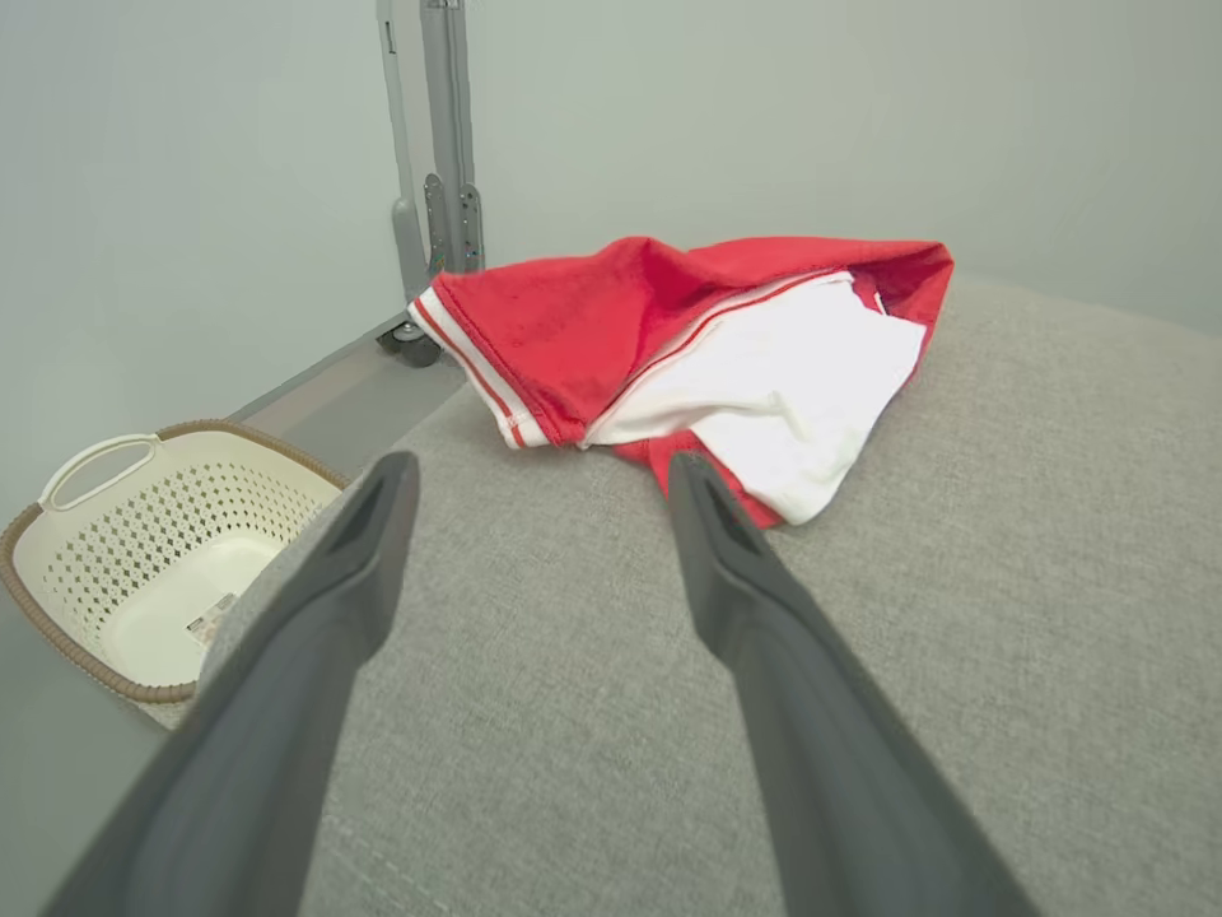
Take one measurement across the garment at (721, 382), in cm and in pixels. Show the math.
Physical size ~ 18.3 cm
Edges: (471, 382), (904, 382)
Size in the image = 904 - 471 = 433 px
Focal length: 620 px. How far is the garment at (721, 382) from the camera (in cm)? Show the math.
Depth = focal length * physical size / size in the image = 620 * 18.3 / 433 = 26.2 cm
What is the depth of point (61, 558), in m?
0.573
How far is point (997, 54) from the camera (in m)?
0.571
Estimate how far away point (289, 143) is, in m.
0.717
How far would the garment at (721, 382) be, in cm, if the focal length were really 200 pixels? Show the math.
Depth = focal length * physical size / size in the image = 200 * 18.3 / 433 = 8.5 cm
